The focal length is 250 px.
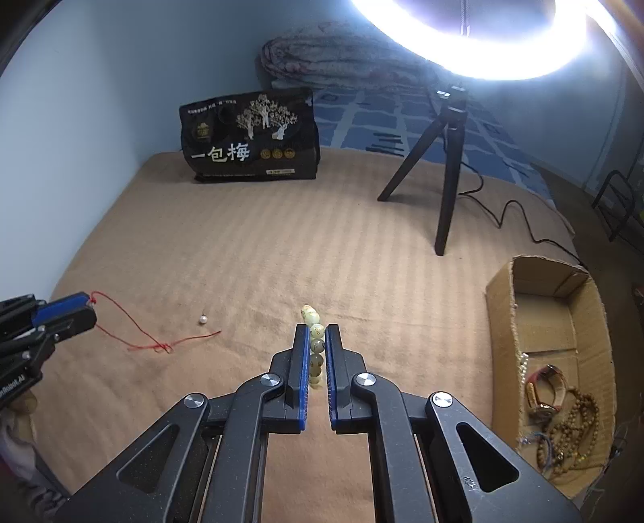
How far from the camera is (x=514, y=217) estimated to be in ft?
1.021

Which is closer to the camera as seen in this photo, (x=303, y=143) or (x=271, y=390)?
(x=271, y=390)

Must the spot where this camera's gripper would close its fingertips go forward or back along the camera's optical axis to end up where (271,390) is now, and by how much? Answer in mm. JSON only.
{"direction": "back", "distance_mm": 56}

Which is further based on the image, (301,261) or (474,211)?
(474,211)

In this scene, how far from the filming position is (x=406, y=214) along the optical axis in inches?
12.80

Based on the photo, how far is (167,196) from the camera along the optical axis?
398 millimetres

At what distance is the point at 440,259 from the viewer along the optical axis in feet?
0.907

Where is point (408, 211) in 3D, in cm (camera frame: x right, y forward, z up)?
(13.0, 32.8, 7.9)

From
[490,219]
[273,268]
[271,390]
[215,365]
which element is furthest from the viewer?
[490,219]

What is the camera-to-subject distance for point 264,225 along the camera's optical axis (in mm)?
328

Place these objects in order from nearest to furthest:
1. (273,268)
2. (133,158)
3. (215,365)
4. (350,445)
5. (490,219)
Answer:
1. (350,445)
2. (215,365)
3. (273,268)
4. (490,219)
5. (133,158)

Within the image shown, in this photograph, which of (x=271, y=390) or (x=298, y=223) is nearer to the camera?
(x=271, y=390)

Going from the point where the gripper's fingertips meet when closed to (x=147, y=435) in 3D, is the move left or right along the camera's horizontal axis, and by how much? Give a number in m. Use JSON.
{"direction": "left", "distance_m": 0.050}

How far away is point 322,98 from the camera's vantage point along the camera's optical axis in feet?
2.309

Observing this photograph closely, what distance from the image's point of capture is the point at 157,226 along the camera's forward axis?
0.350 m

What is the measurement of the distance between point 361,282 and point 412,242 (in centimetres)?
9.1

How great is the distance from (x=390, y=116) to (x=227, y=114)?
484mm

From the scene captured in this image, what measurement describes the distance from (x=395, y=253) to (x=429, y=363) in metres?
0.135

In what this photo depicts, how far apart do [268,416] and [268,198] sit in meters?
0.338

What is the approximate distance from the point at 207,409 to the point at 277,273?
0.220m

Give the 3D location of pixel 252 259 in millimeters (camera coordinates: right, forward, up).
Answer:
(-78, 294, 9)

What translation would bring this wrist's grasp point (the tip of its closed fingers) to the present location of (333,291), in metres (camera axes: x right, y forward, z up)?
(0.016, 0.131, 0.011)

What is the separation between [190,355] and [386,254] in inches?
9.75

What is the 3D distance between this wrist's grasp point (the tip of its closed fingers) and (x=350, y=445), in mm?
123

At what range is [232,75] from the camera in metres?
0.670

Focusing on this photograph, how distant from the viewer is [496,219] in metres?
0.309

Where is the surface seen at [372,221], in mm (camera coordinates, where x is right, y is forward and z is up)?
(73, 320, 62)
